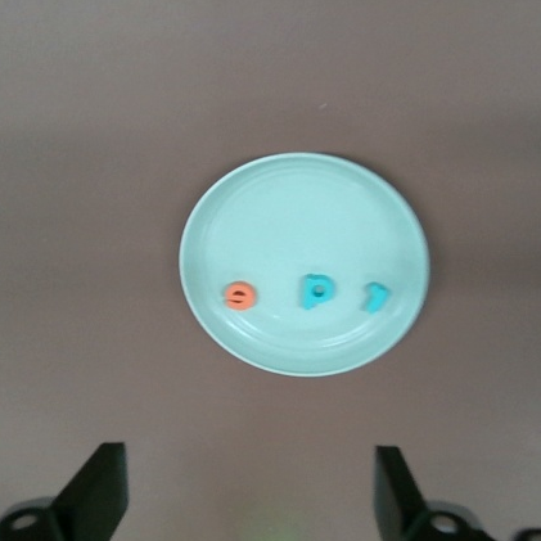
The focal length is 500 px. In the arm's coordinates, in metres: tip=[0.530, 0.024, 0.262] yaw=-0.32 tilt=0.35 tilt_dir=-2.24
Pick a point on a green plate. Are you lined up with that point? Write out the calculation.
Green plate: at (305, 262)
Going straight down, the gripper lands at: (310, 214)
Error right in the image ≈ -0.004 m
Error up in the image ≈ -0.042 m
Image right, in the arm's axes = (cos(yaw), sin(yaw)) = (cos(-0.32), sin(-0.32)) = (0.949, -0.315)
Image up, in the arm's axes = (-sin(yaw), cos(yaw)) = (0.315, 0.949)
Move = error right · image right + error up · image up = -0.004 · (0.949, -0.315) + (-0.042) · (0.315, 0.949) = (-0.017, -0.039) m
Target = tip + move = (0.530, 0.024) + (-0.017, -0.039) = (0.513, -0.015) m
Distance to move = √((-0.017)² + (-0.039)²) = 0.043 m
Lined up (within 0.02 m)? 0.043 ≥ 0.02, so no
